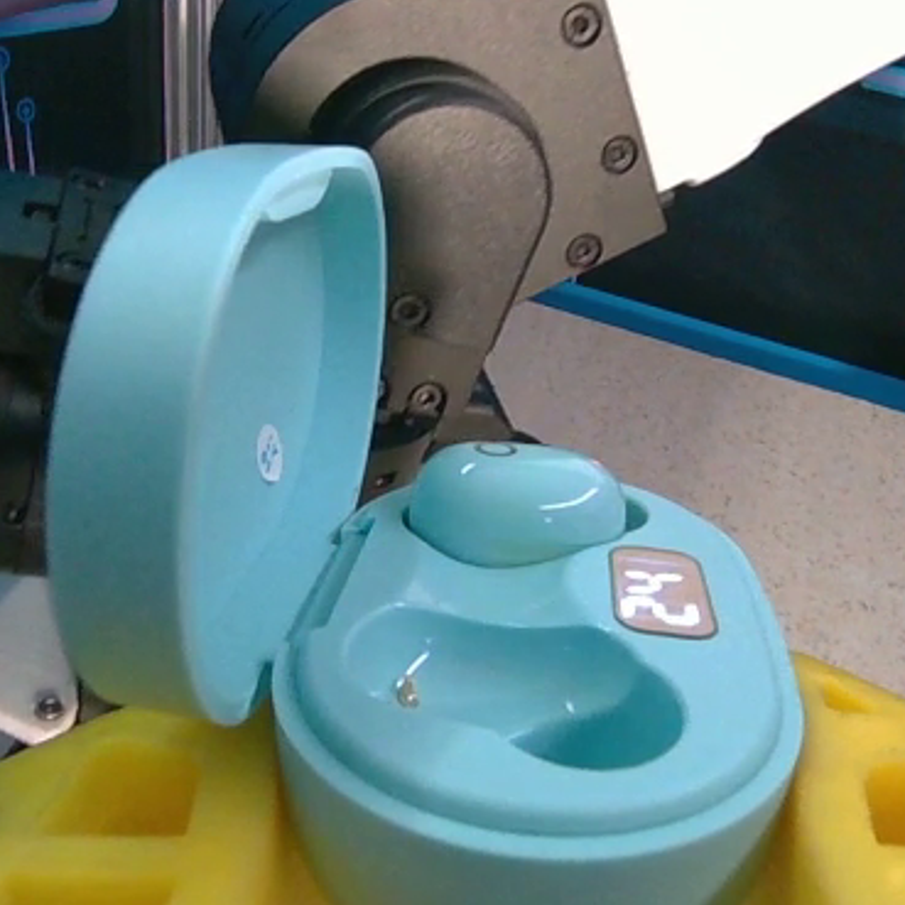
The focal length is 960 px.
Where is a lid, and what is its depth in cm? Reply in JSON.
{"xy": [271, 408], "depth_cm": 8.1}
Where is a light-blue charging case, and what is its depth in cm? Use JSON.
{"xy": [521, 665], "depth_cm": 7.1}
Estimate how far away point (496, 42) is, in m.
0.141
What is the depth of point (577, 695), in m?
0.069
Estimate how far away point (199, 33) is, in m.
0.802
